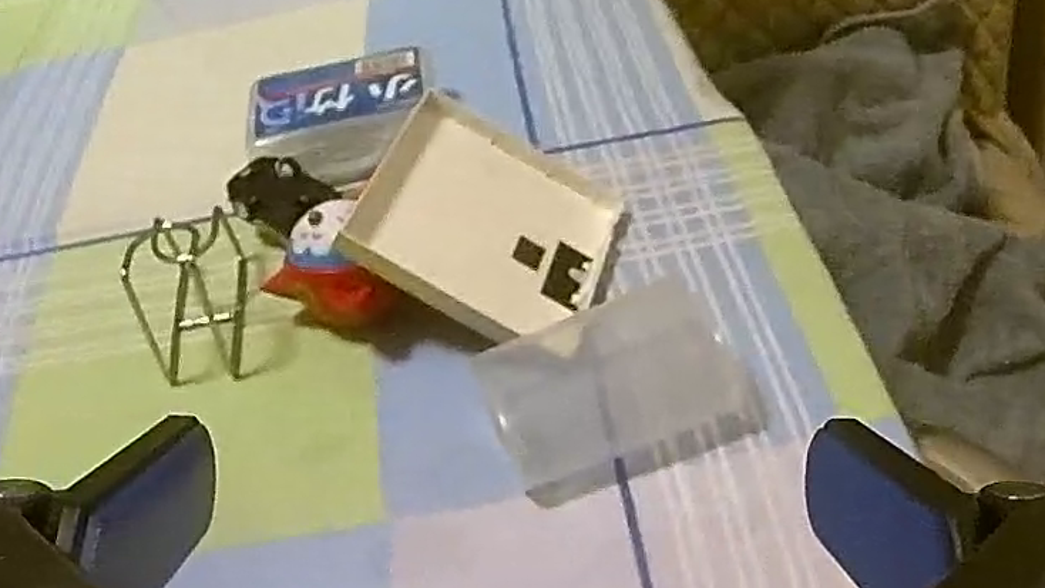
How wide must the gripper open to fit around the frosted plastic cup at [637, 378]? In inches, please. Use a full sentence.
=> For the frosted plastic cup at [637, 378], the width is 2.2 in.
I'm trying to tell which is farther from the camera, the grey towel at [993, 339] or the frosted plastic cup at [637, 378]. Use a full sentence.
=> Of the pair the grey towel at [993, 339] and the frosted plastic cup at [637, 378], the one farther out is the grey towel.
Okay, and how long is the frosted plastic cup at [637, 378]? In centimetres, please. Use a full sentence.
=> The physical length of the frosted plastic cup at [637, 378] comes to roughly 8.1 cm.
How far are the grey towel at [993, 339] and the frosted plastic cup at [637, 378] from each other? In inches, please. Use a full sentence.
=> The distance separating the grey towel at [993, 339] and the frosted plastic cup at [637, 378] is roughly 17.9 in.
